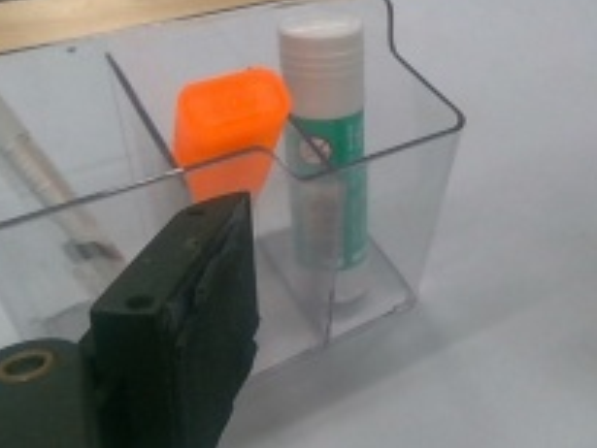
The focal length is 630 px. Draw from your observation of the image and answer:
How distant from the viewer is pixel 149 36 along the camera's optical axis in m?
0.18

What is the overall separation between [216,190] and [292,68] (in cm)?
5.8

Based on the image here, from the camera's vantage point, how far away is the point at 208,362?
80 millimetres

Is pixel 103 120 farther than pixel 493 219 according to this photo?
No

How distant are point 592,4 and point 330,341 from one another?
13.20 inches

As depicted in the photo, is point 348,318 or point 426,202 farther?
point 348,318

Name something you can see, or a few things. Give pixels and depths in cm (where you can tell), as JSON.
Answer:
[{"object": "clear plastic organizer", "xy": [412, 184]}, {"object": "upright green-and-white glue stick", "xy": [327, 141], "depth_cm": 19.7}]

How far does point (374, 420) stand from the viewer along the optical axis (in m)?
0.21

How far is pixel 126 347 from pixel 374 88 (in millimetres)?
163

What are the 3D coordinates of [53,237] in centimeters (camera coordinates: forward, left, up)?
(13.6, 4.9, -0.3)

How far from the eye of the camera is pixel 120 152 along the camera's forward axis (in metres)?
0.20

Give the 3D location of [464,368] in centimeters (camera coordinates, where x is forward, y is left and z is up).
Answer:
(22.2, -6.0, -5.2)

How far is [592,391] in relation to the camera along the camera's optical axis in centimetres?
21.4

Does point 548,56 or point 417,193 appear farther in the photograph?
point 548,56

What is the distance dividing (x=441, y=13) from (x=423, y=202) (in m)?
0.25

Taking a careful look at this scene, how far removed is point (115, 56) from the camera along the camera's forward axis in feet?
0.60

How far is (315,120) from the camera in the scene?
7.62 inches

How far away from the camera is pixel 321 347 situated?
0.23 meters
